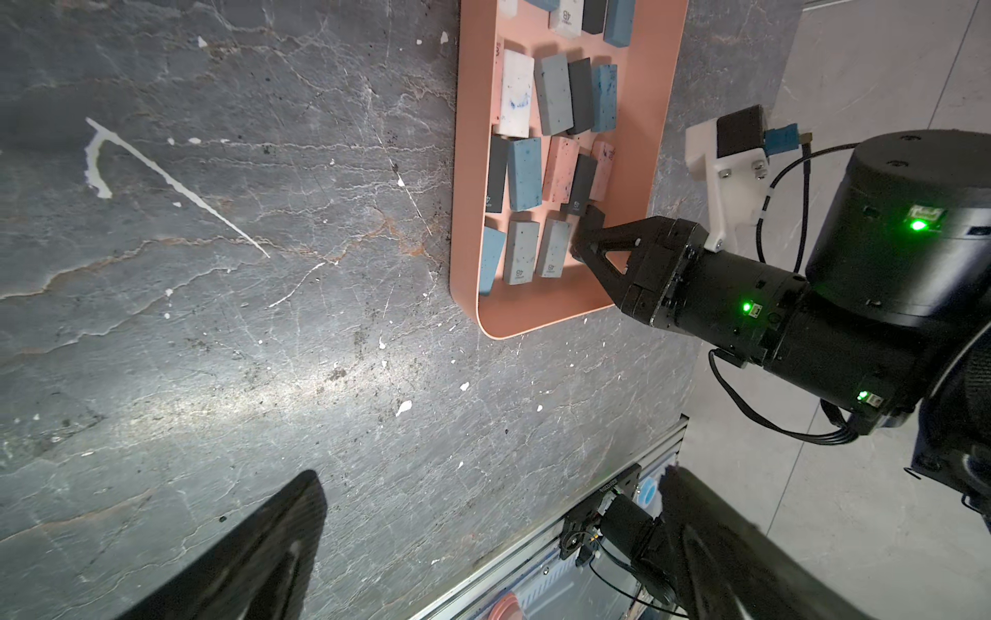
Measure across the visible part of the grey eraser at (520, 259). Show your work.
True size: about 4.4 cm
Opposite edges: (517, 283), (525, 221)
Size in pixels = sqrt((525 - 517)^2 + (283 - 221)^2) = 63 px
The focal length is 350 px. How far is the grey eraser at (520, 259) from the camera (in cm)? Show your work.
Distance from the camera = focal length * true size / size in pixels = 350 * 4.4 / 63 = 24.4 cm
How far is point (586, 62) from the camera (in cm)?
24.3
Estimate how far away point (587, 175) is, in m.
0.28
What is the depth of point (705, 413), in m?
0.69
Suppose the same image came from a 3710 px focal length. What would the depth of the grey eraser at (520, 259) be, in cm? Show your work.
Distance from the camera = focal length * true size / size in pixels = 3710 * 4.4 / 63 = 259.1 cm
